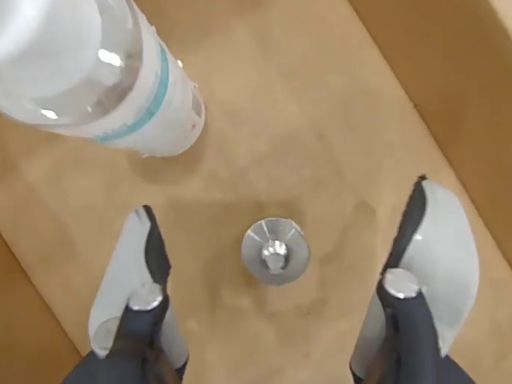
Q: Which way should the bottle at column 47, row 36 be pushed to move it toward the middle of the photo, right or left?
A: right
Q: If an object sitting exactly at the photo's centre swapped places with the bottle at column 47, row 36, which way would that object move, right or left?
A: left
